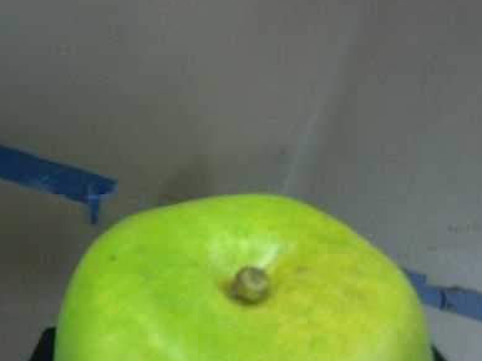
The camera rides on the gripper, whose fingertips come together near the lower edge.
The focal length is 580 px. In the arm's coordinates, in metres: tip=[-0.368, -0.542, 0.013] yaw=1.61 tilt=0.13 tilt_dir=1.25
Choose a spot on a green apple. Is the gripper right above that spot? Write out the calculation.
Green apple: at (241, 314)
Spot straight below the gripper: (226, 343)
Offset right in the picture ≈ 0.001 m
Offset up in the picture ≈ 0.017 m
Picture right, in the arm's axes = (cos(yaw), sin(yaw)) = (cos(1.61), sin(1.61)) = (-0.039, 0.999)
Picture up, in the arm's axes = (-sin(yaw), cos(yaw)) = (-0.999, -0.039)
Move = offset right × picture right + offset up × picture up = 0.001 × (-0.039, 0.999) + 0.017 × (-0.999, -0.039) = (-0.017, 0.000) m
New position = tip + move = (-0.368, -0.542) + (-0.017, 0.000) = (-0.385, -0.542) m
Length of the move = √((-0.017)² + 0.000²) = 0.017 m
Lined up (within 0.02 m)? 0.017 < 0.02, so yes
